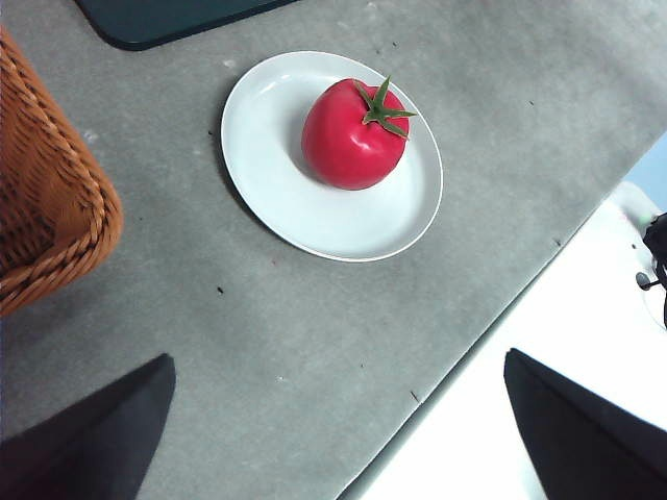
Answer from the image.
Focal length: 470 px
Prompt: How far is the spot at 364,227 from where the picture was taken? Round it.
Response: It's 15 inches away.

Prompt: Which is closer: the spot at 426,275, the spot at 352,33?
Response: Going with the spot at 426,275.

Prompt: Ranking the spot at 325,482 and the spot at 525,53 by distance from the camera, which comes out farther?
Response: It's the spot at 525,53.

